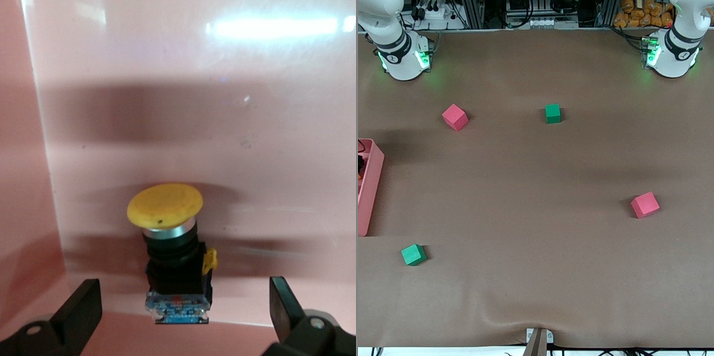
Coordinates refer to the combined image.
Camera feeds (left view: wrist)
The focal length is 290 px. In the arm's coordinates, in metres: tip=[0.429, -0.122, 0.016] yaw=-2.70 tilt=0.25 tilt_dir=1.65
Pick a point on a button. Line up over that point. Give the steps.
Button: pixel (171, 248)
Going straight down, the gripper lands at: (185, 283)
Offset right in the picture ≈ -0.005 m
Offset up in the picture ≈ 0.029 m
Picture right, in the arm's axes = (cos(yaw), sin(yaw)) = (cos(-2.70), sin(-2.70)) = (-0.904, -0.427)
Picture up, in the arm's axes = (-sin(yaw), cos(yaw)) = (0.427, -0.904)
Move = offset right · picture right + offset up · picture up = -0.005 · (-0.904, -0.427) + 0.029 · (0.427, -0.904) = (0.017, -0.024) m
Target = tip + move = (0.429, -0.122) + (0.017, -0.024) = (0.446, -0.146) m
Length of the move = √(0.017² + (-0.024)²) = 0.029 m
Lined up to begin with (within 0.02 m)? 0.029 ≥ 0.02, so no
